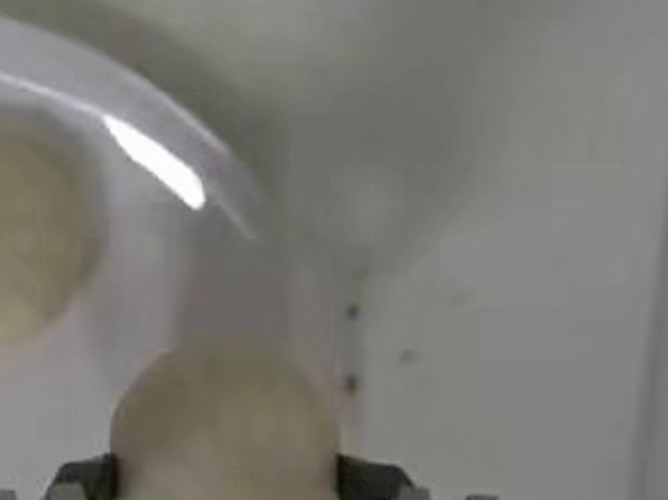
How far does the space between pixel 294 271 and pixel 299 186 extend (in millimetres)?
40

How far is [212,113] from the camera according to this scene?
0.343 m

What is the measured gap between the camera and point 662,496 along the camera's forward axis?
435 millimetres

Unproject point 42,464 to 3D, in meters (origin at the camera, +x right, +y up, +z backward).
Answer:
(-0.126, -0.093, -0.305)

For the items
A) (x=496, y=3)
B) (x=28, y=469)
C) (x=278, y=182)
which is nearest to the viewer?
(x=28, y=469)

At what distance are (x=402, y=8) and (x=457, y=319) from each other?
0.511ft

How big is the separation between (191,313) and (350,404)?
0.091 meters

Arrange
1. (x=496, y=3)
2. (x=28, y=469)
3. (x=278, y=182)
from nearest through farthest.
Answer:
(x=28, y=469), (x=278, y=182), (x=496, y=3)

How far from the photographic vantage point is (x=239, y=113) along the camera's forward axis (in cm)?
34.9

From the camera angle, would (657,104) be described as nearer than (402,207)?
No

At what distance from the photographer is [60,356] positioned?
31.0cm

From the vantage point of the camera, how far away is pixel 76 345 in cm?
31.2

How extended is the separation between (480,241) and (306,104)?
4.50 inches

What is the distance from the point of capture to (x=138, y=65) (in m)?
0.330

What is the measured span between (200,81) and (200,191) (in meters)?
0.051

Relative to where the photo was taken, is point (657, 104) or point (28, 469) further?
point (657, 104)

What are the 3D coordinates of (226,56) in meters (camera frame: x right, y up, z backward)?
(-0.050, 0.089, -0.347)

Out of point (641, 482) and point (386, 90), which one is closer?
point (386, 90)

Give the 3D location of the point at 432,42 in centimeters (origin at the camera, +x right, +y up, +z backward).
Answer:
(4.6, 10.2, -39.2)

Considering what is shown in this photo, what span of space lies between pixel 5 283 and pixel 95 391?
62 mm

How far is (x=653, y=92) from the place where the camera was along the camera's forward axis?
0.442 meters

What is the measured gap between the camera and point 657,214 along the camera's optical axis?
0.439m

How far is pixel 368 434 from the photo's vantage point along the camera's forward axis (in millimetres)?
370
